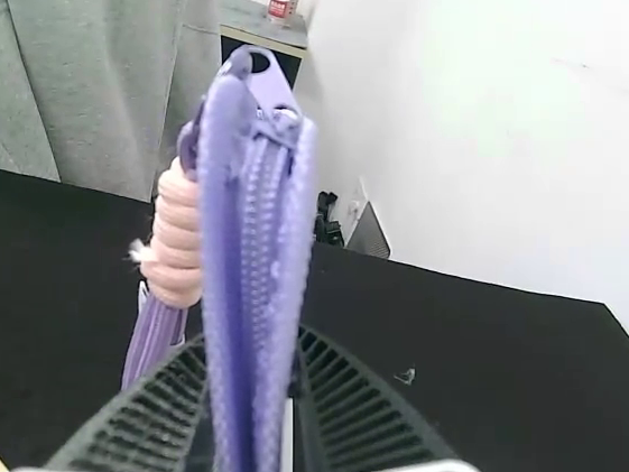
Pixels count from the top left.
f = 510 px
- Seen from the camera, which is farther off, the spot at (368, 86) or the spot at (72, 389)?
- The spot at (368, 86).
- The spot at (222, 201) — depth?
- 4.4 in.
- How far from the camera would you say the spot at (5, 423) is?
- 10.8 in.
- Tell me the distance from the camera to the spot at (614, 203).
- 23.9 in.
